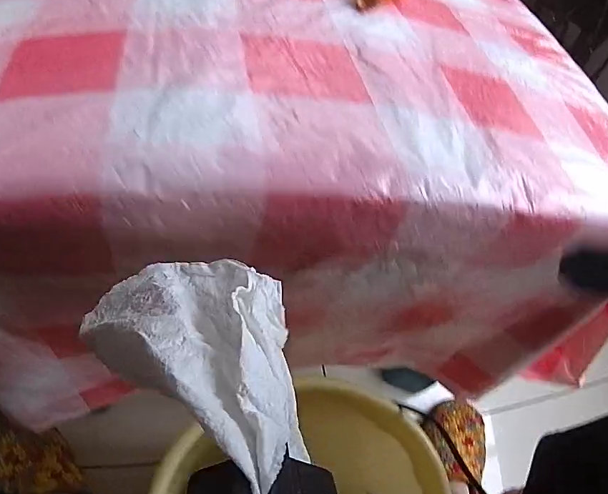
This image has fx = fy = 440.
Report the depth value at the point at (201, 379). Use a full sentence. The point at (201, 379) has a depth from the camera of 98 millimeters.
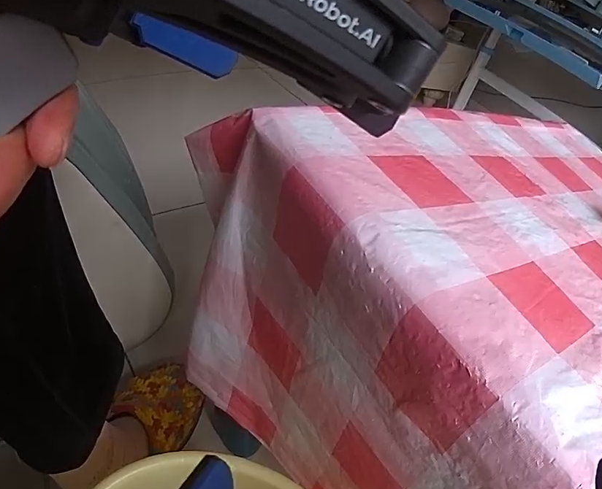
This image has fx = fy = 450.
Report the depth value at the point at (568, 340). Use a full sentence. The point at (568, 340) has a depth from the camera of 202 millimeters.
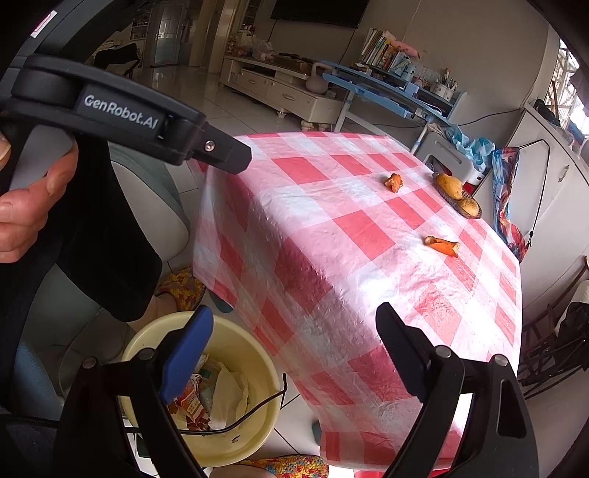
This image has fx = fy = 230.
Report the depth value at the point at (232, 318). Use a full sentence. The point at (232, 318) has a depth from the camera of 554 millimeters.
